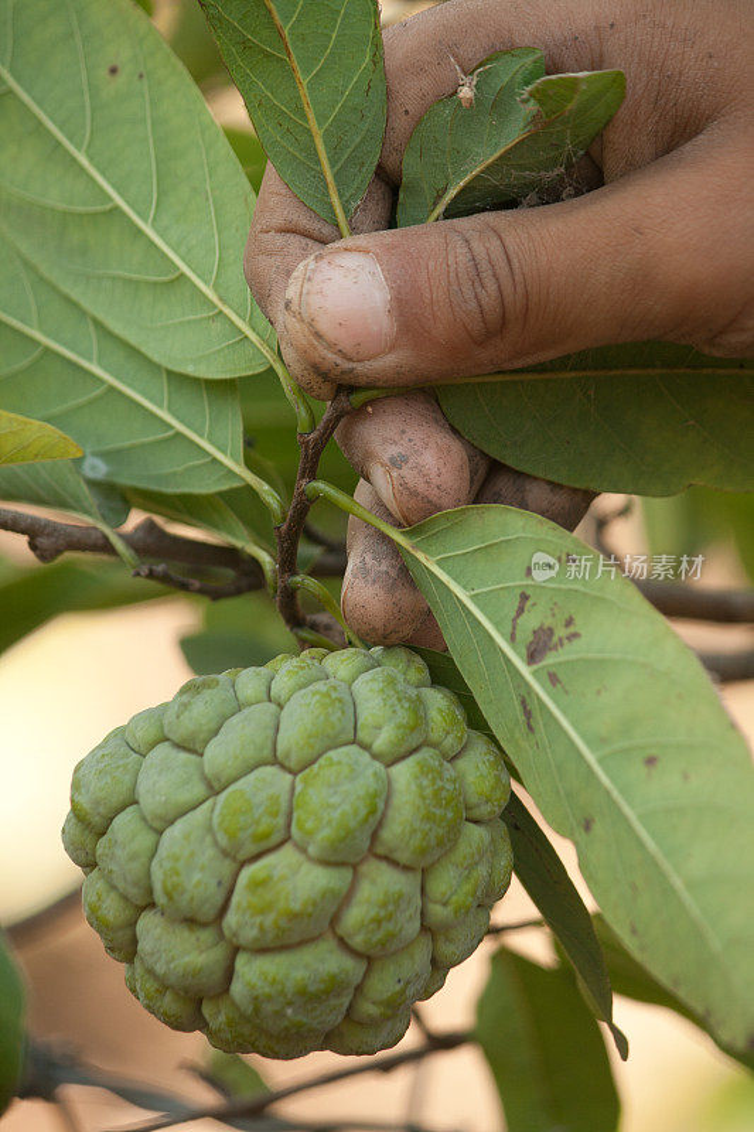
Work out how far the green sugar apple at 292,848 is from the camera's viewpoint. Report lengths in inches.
approximately 9.1 inches

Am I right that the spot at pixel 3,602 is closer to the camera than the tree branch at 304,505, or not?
nope

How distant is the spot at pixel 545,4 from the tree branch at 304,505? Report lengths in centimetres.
approximately 10.1 centimetres

